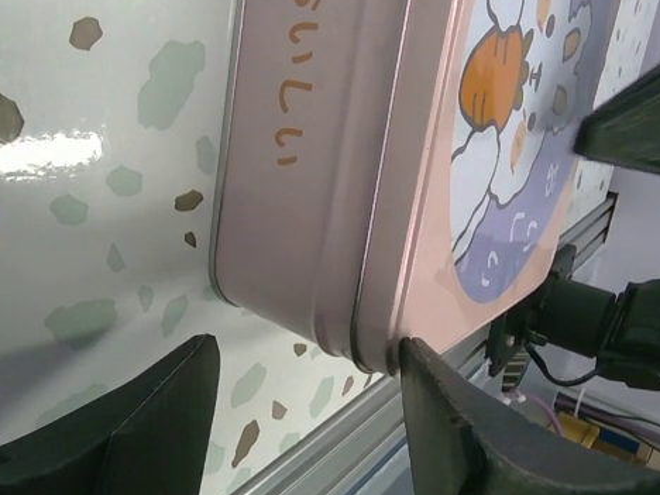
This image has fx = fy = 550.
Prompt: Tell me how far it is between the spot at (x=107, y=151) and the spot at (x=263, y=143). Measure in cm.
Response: 4.2cm

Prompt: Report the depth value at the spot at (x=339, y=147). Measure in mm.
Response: 143mm

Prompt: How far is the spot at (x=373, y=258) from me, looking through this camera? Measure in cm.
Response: 14.4cm

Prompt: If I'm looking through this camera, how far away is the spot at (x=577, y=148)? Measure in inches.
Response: 7.6in

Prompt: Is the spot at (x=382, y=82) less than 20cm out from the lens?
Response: yes

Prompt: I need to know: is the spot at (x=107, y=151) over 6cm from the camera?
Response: yes

